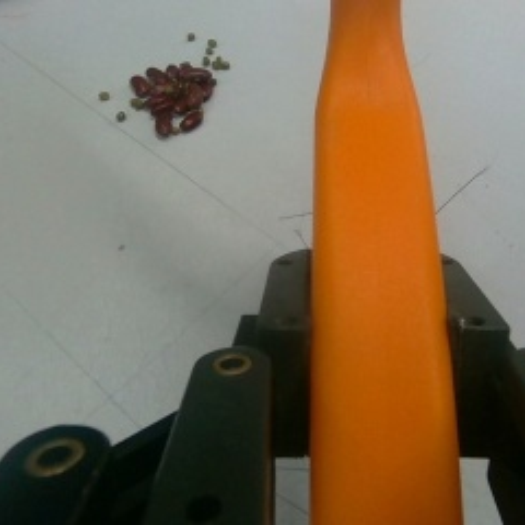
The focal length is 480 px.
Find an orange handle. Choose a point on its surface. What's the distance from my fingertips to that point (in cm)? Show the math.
Where the fingertips would meet: pixel (356, 289), depth: about 11.2 cm
Orange handle: pixel (381, 418), depth: about 7.2 cm
Forward = object depth - fingertip depth = 7.2 - 11.2 = -4.0 cm
Right of the fingertips: about 0.1 cm
Down from the fingertips: about 1.7 cm
Total distance = sqrt(forward^2 + right^2 + down^2) = sqrt((-4.0)^2 + 0.1^2 + 1.7^2) = 4.3 cm
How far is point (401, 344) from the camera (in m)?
0.077
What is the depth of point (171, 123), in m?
0.251
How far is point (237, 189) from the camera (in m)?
0.232
